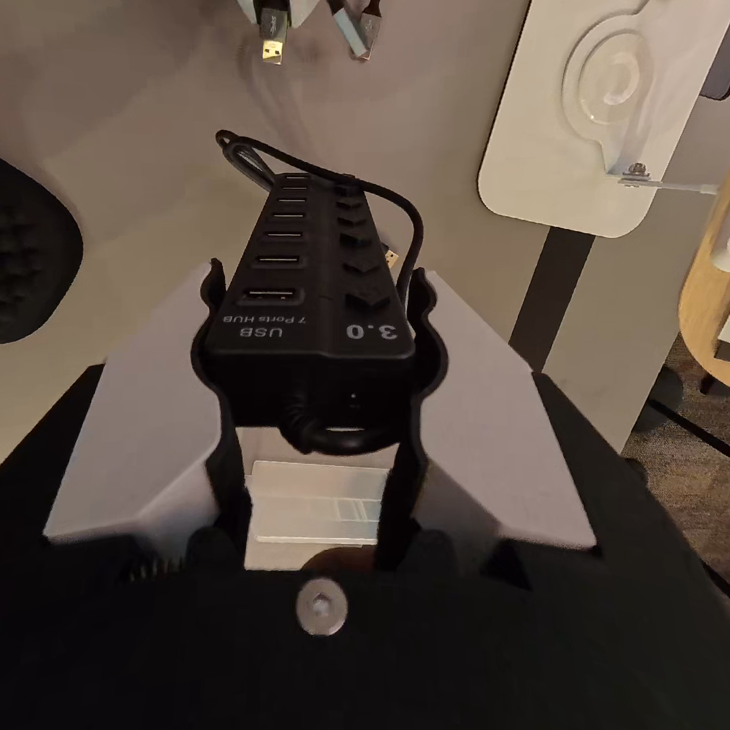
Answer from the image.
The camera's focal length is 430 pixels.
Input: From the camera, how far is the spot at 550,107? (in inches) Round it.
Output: approx. 13 inches
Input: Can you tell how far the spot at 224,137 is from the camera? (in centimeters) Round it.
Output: approx. 24 centimeters
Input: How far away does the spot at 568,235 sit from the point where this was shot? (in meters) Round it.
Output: approx. 0.39 meters
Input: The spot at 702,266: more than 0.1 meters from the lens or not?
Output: yes
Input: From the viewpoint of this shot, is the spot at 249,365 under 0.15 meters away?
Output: yes
